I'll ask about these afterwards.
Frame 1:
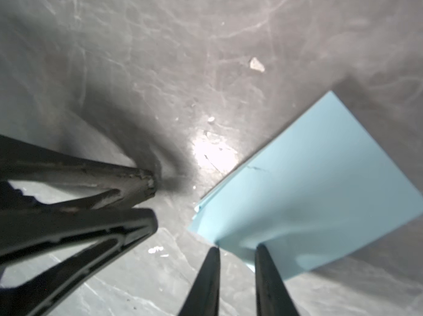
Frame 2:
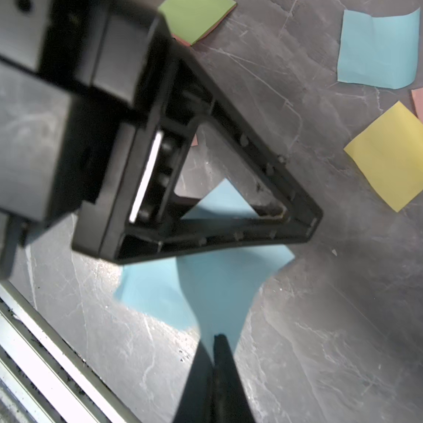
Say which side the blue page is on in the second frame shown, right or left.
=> Right.
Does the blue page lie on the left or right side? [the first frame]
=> Right.
